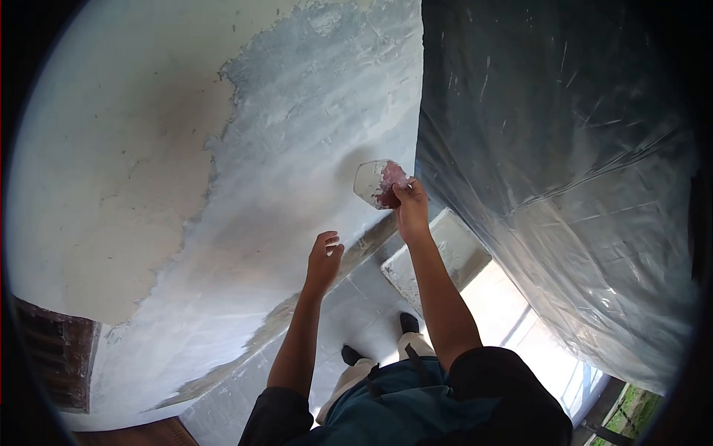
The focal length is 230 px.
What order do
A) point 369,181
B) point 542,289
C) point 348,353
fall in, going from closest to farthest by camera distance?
point 369,181
point 542,289
point 348,353

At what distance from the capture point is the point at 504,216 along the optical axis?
2.461ft

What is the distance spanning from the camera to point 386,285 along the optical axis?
4.137ft

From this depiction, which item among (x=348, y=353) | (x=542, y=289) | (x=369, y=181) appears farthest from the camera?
(x=348, y=353)

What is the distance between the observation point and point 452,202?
1071mm

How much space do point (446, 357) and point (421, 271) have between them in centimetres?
16.4

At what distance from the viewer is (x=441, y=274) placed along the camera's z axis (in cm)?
36.6

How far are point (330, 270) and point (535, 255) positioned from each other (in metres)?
0.847

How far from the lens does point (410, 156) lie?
0.708 m

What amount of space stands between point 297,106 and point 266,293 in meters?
0.624

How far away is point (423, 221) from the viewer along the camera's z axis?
396mm

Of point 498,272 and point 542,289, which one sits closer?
point 542,289

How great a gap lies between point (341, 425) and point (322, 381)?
104.7 cm

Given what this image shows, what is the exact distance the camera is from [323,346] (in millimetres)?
1232

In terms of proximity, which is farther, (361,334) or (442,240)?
(361,334)

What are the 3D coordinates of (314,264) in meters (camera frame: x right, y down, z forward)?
(-0.078, 0.068, 0.421)

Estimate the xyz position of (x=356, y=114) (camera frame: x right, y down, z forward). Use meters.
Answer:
(0.001, -0.215, 0.392)

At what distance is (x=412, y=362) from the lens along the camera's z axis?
51.2 centimetres

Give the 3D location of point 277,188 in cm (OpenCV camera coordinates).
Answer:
(-14.7, -7.5, 40.5)

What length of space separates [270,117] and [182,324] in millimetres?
564

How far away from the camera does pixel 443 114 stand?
2.002 feet

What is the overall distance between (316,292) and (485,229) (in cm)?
92.8

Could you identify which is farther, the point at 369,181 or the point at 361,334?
the point at 361,334
